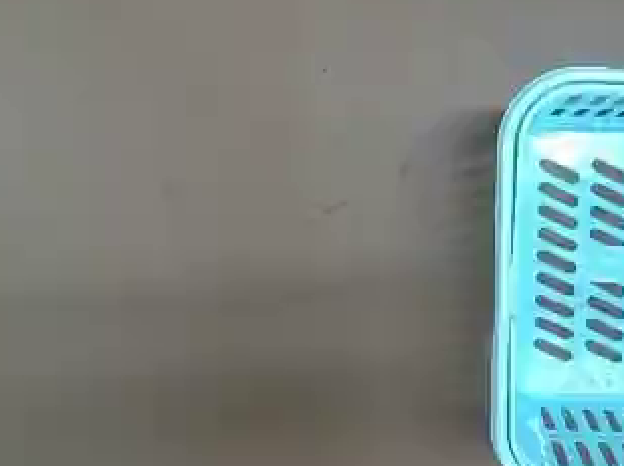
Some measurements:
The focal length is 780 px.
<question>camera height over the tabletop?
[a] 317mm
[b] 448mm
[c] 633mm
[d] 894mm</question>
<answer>c</answer>
